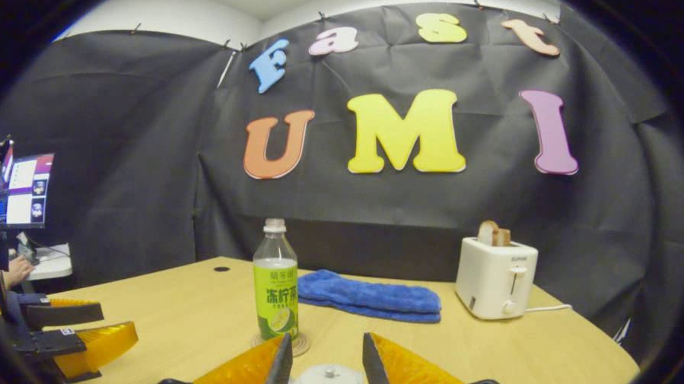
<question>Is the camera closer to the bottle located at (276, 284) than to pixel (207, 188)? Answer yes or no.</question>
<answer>Yes.</answer>
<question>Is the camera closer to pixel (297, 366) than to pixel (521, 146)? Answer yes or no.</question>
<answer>Yes.</answer>
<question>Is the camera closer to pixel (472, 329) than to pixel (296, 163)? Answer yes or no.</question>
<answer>Yes.</answer>
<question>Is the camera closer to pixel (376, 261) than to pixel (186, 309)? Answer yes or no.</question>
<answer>No.</answer>
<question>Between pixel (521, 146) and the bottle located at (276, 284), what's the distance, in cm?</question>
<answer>73.3</answer>
